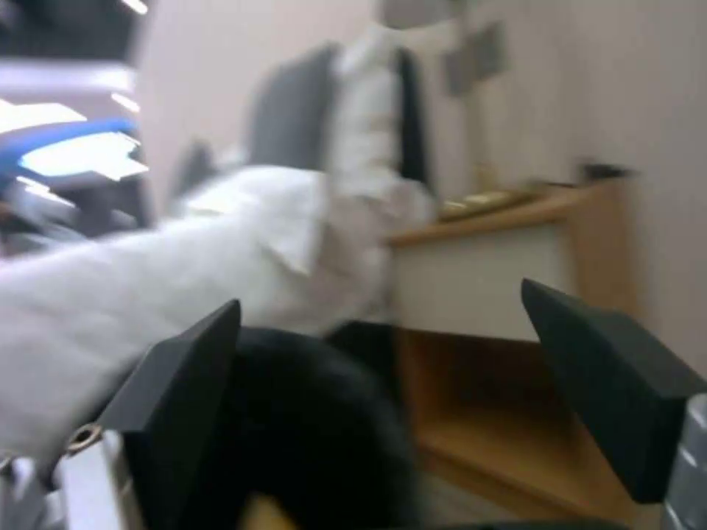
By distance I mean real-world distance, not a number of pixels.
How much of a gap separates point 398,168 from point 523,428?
58.7cm

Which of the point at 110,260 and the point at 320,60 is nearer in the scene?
the point at 110,260

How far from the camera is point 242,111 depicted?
188.8 centimetres

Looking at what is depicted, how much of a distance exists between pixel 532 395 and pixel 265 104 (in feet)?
2.976

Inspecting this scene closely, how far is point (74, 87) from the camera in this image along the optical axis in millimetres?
4244

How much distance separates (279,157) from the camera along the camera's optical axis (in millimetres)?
938

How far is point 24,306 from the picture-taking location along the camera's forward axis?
1.577 ft

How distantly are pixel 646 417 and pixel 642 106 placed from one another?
32.33 inches

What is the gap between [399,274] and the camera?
2.584 ft

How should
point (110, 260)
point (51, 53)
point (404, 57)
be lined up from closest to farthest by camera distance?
point (110, 260) < point (404, 57) < point (51, 53)

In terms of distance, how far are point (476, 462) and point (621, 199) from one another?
471mm

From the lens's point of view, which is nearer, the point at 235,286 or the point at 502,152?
the point at 235,286

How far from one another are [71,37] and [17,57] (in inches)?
21.47

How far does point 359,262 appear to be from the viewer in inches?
29.08

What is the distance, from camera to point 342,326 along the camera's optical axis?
2.624ft

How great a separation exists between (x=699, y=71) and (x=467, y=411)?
669mm

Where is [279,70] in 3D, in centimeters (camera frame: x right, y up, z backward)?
(-21.6, 41.9, -105.8)

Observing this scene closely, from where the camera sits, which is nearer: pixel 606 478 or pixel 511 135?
pixel 606 478

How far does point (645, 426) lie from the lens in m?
0.077

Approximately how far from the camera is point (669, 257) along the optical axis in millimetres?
694

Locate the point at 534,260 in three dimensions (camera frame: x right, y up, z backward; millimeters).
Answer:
(279, 1, -557)

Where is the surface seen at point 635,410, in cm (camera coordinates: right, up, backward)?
(6.3, -2.5, -8.0)

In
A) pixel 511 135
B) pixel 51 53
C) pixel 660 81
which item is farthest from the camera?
pixel 51 53
